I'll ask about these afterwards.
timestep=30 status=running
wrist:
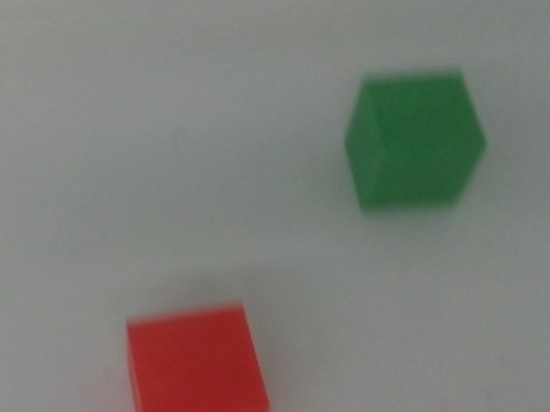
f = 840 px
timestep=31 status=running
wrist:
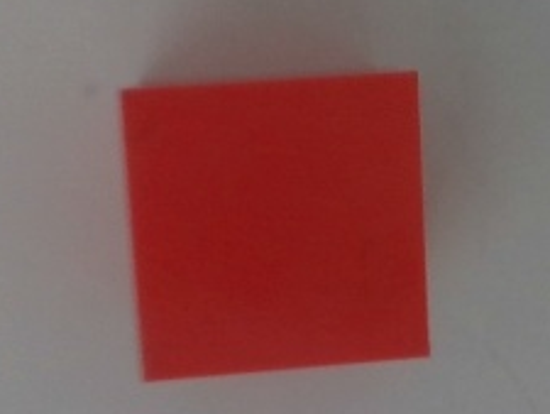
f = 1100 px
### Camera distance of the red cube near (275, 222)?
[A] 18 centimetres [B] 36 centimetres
[A]

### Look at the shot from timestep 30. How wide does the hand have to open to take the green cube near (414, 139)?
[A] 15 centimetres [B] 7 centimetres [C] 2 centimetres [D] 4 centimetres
[B]

